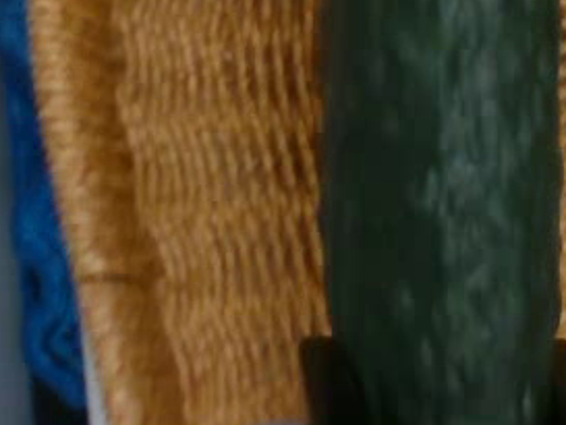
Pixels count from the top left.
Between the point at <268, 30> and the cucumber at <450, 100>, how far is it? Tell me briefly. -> About 5.9 in.
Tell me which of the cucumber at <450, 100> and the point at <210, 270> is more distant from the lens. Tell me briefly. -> The point at <210, 270>, by depth.
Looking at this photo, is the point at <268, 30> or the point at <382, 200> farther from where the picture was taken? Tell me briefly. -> I think the point at <268, 30>.
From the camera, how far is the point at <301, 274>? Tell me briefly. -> It's roughly 11.4 in from the lens.
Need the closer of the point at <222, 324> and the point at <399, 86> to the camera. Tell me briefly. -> The point at <399, 86>, I think.
